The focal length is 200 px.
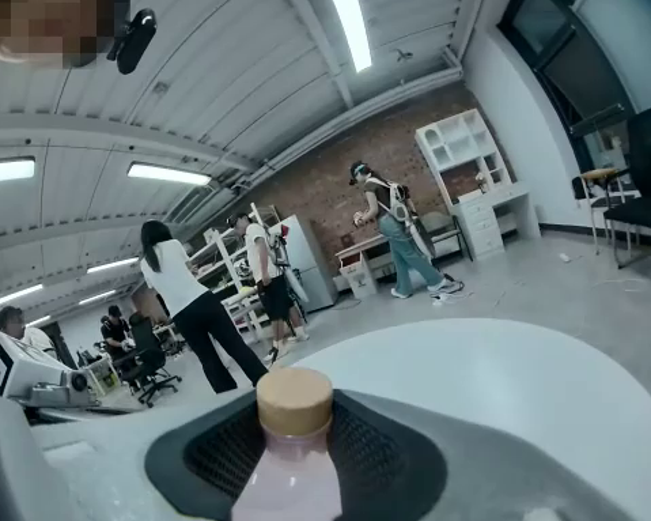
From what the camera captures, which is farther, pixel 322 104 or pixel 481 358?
pixel 322 104

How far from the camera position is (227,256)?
11.494ft

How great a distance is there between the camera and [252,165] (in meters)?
3.46

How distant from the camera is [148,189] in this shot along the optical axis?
8.291 feet

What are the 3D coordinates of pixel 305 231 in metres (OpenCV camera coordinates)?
(-0.307, -0.440, 3.133)

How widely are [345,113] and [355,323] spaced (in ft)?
9.50

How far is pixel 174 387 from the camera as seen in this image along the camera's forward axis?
1.97m

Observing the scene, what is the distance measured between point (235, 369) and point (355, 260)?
2.17 m

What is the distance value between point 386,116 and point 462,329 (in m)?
3.72

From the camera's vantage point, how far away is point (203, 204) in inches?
138.61

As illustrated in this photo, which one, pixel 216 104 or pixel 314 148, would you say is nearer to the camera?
pixel 216 104

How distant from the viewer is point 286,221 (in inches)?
121.64

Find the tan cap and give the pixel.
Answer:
(295, 403)

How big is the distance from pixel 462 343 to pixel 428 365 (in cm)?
5.9

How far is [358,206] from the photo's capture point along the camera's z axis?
3.34 m

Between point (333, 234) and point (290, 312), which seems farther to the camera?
point (333, 234)

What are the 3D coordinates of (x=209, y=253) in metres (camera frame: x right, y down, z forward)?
(-2.424, -0.192, 3.945)

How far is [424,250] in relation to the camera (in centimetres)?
202.1
